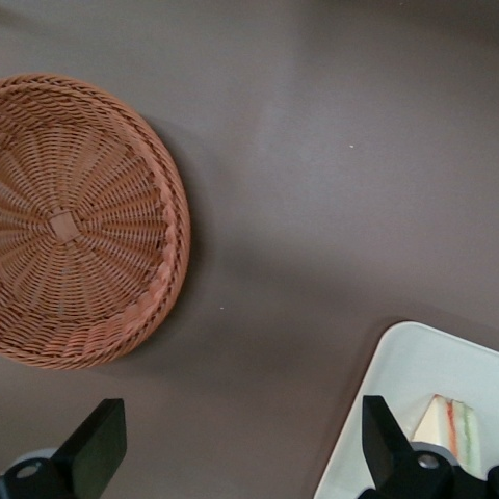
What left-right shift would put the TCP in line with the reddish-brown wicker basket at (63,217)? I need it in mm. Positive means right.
-214
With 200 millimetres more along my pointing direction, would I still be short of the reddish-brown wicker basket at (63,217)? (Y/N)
Y
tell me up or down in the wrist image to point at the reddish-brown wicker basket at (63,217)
up
